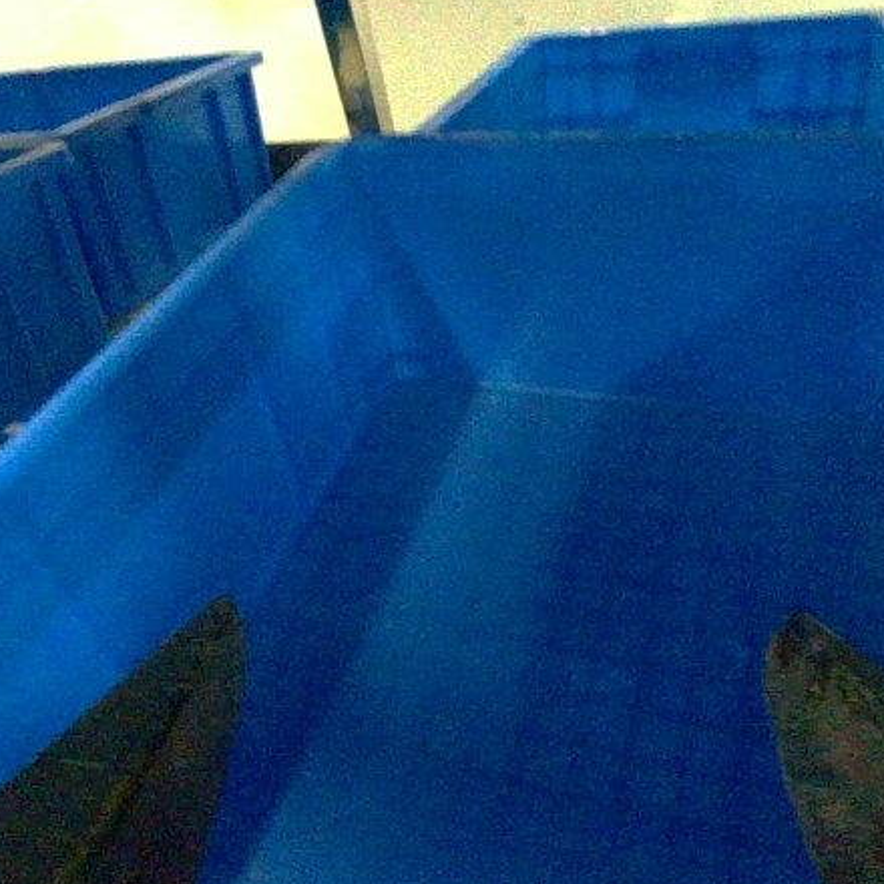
Question: In which lateral direction, left or right, does the dark blue crate near (643, 414) sit relative to the gripper? Return JSON.
Answer: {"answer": "right"}

Question: What's the remaining forward stroke to the dark blue crate near (643, 414), in mm? Return JSON.
Answer: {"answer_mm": 346}

